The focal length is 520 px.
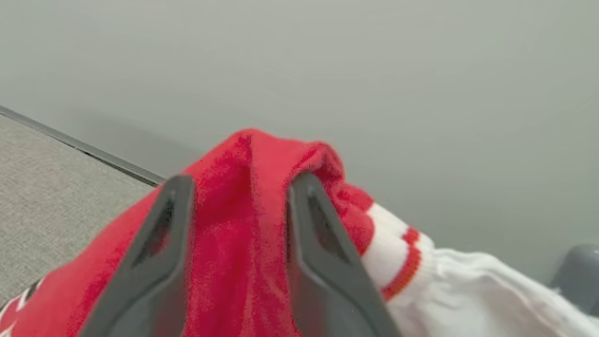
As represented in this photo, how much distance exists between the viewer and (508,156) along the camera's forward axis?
0.45 m

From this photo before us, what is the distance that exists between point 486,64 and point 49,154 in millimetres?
328

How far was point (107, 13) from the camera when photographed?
1.834 ft

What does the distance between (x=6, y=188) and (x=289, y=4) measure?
274 millimetres

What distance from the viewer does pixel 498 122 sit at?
0.43m

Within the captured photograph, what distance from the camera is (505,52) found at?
394mm

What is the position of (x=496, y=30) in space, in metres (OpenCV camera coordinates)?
(0.140, -0.100, 0.387)

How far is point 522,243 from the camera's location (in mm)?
496

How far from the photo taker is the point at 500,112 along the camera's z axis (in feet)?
1.40

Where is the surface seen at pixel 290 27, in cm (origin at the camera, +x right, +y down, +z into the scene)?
(-0.9, -12.7, 46.2)

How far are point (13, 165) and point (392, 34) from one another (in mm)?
302

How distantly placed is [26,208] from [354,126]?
303 mm

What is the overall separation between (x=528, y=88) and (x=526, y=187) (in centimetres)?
9.4

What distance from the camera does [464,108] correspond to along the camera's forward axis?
0.44 m

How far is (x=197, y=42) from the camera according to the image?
52.4 cm

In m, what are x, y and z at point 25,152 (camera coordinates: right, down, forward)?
(-0.190, -0.011, 0.339)

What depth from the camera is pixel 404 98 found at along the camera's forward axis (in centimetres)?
45.7
